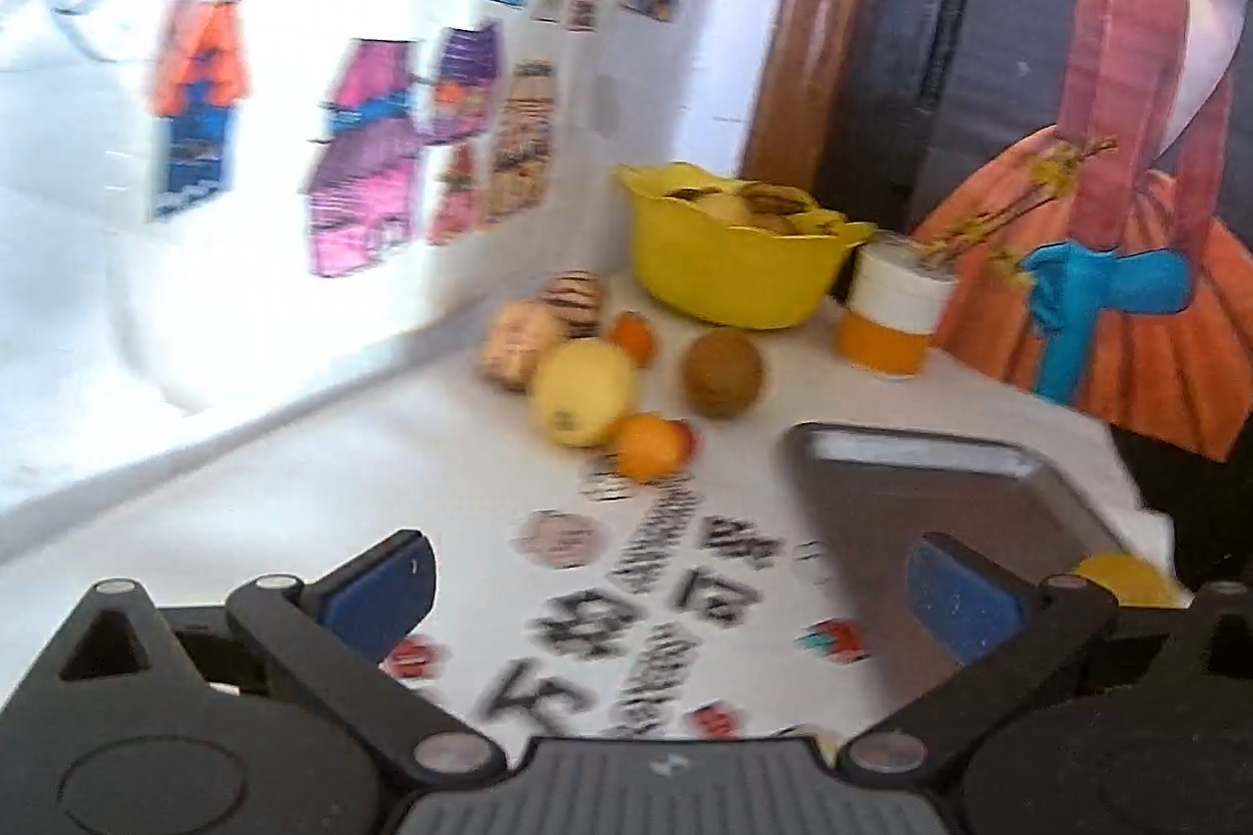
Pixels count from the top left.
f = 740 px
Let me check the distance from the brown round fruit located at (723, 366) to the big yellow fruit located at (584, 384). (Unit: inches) Around 4.2 inches.
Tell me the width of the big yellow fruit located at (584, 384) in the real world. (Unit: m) Somewhere near 0.051 meters.
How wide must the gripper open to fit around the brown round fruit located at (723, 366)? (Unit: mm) Approximately 50 millimeters.
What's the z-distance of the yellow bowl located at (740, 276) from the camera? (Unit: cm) 55.3 centimeters, roughly.
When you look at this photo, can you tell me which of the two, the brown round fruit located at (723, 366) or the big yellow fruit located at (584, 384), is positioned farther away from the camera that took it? It would be the brown round fruit.
